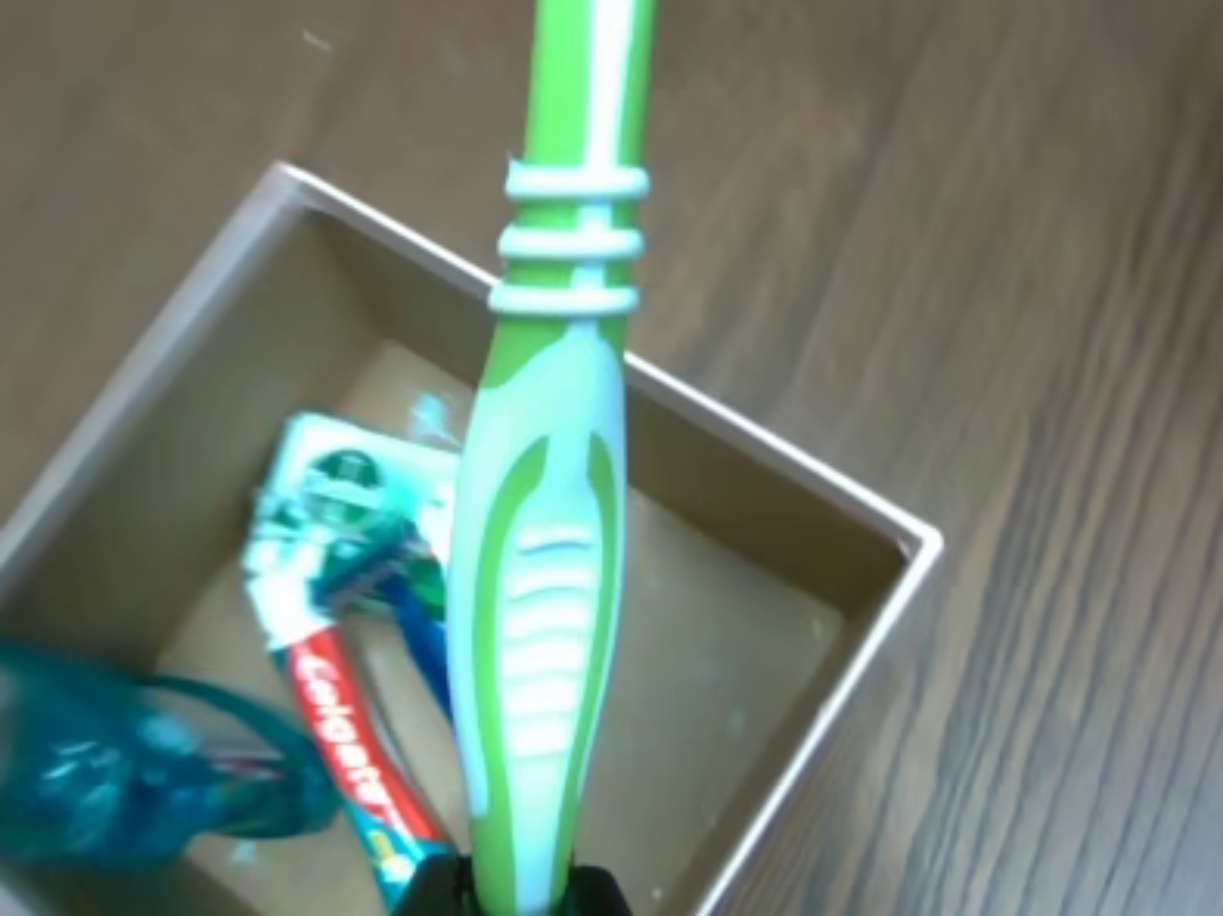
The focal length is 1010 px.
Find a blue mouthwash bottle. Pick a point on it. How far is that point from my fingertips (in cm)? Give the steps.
Where the fingertips would meet: at (496, 909), depth ≈ 9.5 cm
Blue mouthwash bottle: at (91, 762), depth ≈ 20.3 cm
Forward = object depth - fingertip depth = 20.3 - 9.5 = 10.8 cm
Right of the fingertips ≈ -8.3 cm
Down from the fingertips ≈ 0.8 cm
Straight-line distance = sqrt(forward^2 + right^2 + down^2) = sqrt(10.8^2 + (-8.3)^2 + 0.8^2) = 13.6 cm
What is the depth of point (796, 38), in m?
0.360
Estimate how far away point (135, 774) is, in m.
0.211
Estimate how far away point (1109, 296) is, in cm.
32.2
